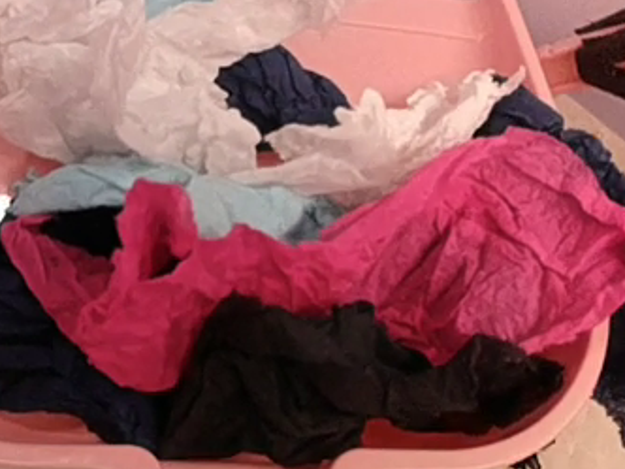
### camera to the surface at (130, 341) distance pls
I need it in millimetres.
Its depth is about 90 millimetres.

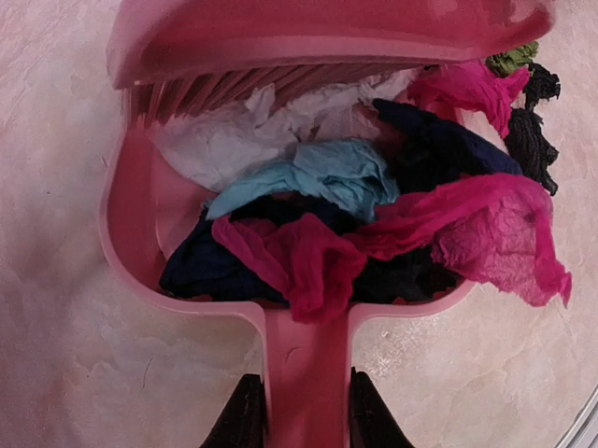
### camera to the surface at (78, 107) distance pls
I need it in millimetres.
Its depth is about 139 millimetres.

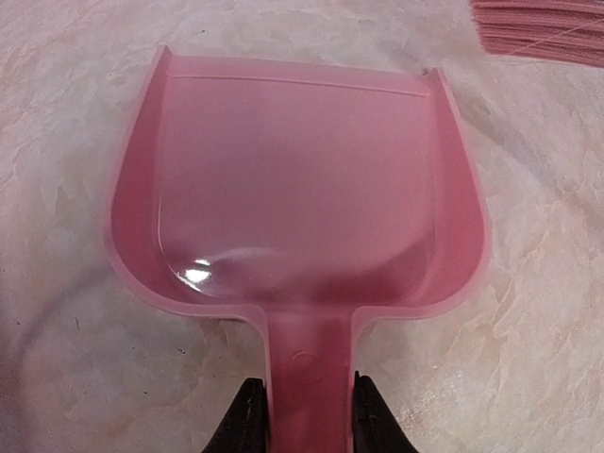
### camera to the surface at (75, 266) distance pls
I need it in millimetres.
Its depth is about 121 millimetres.

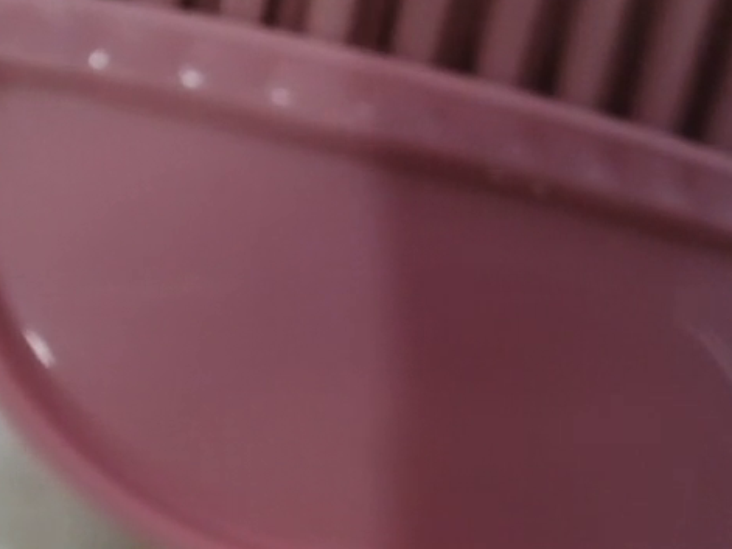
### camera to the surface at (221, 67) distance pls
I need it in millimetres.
Its depth is about 69 millimetres.

